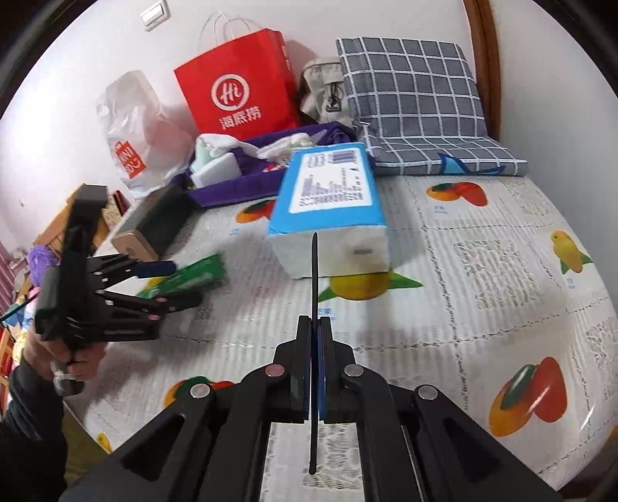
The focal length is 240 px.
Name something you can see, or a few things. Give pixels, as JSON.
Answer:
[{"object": "thin black strap", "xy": [315, 278]}]

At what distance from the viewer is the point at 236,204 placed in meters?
0.335

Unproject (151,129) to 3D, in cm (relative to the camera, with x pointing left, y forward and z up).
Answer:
(36.1, 37.4, 29.4)

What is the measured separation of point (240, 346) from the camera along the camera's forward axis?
175 millimetres

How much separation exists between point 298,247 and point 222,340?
0.331 feet

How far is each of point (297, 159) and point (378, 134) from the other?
0.660ft

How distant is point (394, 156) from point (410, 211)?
9.8 centimetres

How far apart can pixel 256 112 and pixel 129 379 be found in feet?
1.652

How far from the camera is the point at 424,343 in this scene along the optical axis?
0.476 feet

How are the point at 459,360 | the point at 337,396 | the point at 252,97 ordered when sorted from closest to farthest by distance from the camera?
the point at 337,396, the point at 459,360, the point at 252,97

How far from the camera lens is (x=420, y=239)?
21.1cm

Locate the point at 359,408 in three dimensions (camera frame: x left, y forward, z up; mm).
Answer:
(-14, 63, -45)

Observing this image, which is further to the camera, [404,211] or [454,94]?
[454,94]

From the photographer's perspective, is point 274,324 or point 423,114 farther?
point 423,114

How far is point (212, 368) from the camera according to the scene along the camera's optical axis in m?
0.166

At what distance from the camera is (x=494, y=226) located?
0.660 feet

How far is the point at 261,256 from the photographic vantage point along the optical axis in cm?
24.5

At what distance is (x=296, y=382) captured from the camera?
0.073m
